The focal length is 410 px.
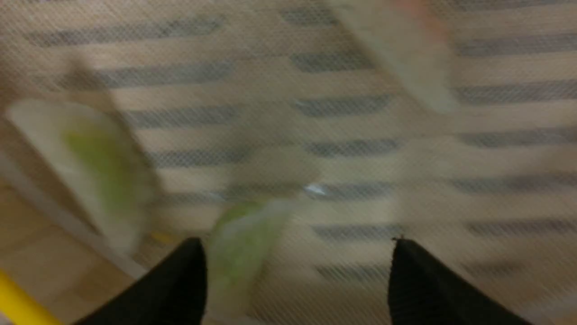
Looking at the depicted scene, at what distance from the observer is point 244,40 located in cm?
11.7

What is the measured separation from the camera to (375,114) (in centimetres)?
12.0

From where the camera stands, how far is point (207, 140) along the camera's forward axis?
0.126 meters

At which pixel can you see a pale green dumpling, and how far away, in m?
(244, 245), 0.130 m

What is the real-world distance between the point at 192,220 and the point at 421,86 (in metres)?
0.081

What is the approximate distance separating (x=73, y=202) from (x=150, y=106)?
38mm

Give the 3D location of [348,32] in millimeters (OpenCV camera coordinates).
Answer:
(16, -38, 115)

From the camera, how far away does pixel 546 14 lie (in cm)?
11.4

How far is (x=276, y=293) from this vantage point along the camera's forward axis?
13.1 centimetres

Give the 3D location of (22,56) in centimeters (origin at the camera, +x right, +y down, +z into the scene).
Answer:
(-7.8, -3.2, 11.8)

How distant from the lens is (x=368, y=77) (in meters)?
0.117

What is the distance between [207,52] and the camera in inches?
4.70

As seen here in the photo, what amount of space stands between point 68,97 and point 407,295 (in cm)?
11.2

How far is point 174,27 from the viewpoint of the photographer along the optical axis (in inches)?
4.67

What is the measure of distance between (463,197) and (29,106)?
13.1 cm
